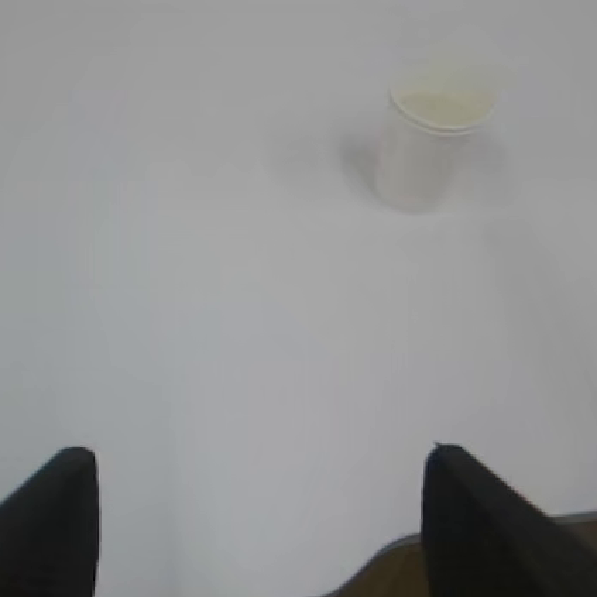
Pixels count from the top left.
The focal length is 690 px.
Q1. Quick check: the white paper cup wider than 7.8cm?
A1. no

